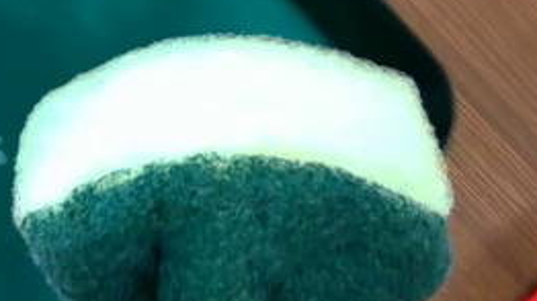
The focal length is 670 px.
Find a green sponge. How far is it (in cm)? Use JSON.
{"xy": [232, 203], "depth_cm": 7.0}
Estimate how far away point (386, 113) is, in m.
0.074
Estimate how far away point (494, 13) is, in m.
0.301
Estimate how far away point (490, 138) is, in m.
0.294
